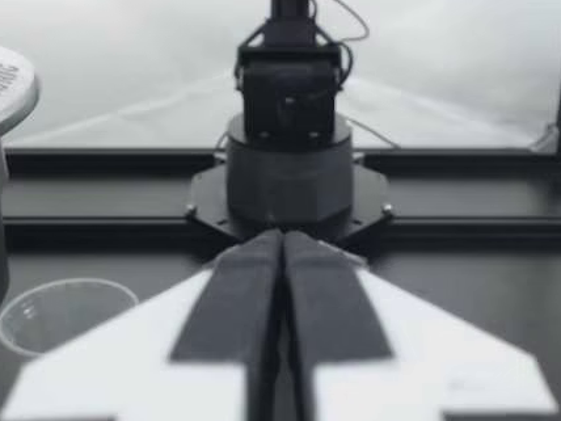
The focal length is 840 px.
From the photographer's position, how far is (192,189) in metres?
0.82

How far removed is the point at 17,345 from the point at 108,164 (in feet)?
1.25

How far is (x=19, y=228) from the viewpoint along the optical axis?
781 mm

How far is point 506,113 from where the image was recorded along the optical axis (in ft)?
3.29

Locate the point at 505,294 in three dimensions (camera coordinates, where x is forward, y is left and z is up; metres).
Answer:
(0.697, -0.188, -0.070)

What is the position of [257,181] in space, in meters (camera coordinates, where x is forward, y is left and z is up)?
(0.760, 0.021, 0.026)

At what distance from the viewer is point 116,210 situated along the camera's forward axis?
2.719ft

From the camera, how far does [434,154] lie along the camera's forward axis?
0.93 metres

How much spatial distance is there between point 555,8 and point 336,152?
1.186ft

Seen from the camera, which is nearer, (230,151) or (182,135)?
(230,151)

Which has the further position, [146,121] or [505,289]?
[146,121]

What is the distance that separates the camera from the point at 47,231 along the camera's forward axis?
2.564ft

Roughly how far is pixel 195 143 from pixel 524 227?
0.41 meters

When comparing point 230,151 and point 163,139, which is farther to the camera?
point 163,139

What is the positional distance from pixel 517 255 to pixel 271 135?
0.813 feet

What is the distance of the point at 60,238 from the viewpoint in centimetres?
78.2

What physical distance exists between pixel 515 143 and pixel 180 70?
0.41m

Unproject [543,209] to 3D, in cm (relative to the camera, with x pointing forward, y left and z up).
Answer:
(83.3, -26.4, 0.1)

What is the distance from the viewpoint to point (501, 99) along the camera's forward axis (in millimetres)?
996

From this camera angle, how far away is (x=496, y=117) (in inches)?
39.68

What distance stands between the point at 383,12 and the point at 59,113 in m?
0.40
